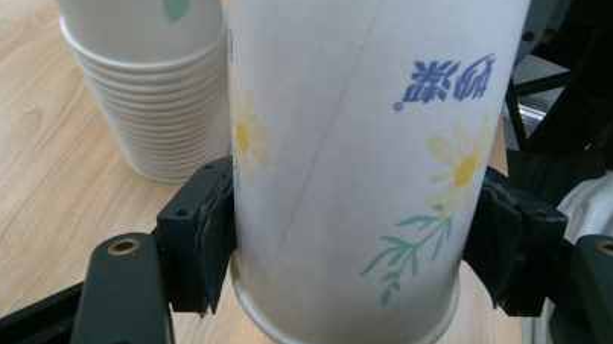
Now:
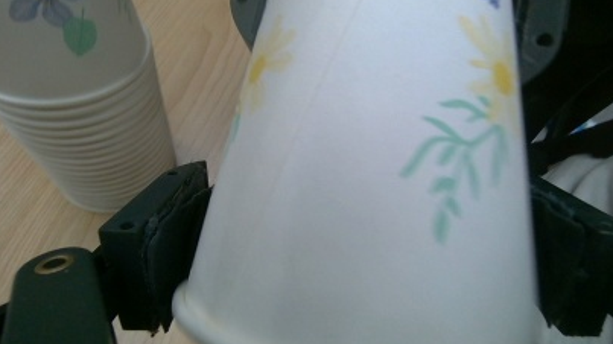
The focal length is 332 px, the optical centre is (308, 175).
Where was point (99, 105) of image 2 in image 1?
[178, 74]
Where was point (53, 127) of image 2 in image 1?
[136, 92]
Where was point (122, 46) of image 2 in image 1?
[204, 19]
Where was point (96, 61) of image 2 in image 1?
[182, 31]
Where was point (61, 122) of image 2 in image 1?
[143, 88]
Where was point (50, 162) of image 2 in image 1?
[126, 128]
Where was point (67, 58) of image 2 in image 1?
[159, 27]
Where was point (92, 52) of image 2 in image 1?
[180, 22]
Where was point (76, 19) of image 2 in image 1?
out of view
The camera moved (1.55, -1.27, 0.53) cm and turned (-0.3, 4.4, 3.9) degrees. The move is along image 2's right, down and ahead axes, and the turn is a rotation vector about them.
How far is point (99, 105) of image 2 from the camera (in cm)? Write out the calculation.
In image 1: (178, 74)
Lens distortion: small
Without the rotation = (178, 74) rotated by (0.3, -4.4, -3.9) degrees = (140, 79)
Disparity in x = 140 - 99 = 41 px
Pixels from centre = 140 - 308 = -168 px
Depth = (focal length × move right - pixels from centre × move ahead) / disparity = (332 × 1.55 - (-168) × 0.53) / 41 = (514.6 - (-89.04)) / 41 = 603.64 / 41 = 14.7 cm
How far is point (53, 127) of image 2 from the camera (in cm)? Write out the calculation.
In image 1: (136, 92)
Lens distortion: small
Without the rotation = (136, 92) rotated by (0.3, -4.4, -3.9) degrees = (96, 100)
Disparity in x = 96 - 53 = 43 px
Pixels from centre = 96 - 308 = -212 px
Depth = (focal length × move right - pixels from centre × move ahead) / disparity = (332 × 1.55 - (-212) × 0.53) / 43 = (514.6 - (-112.36)) / 43 = 626.96 / 43 = 14.6 cm
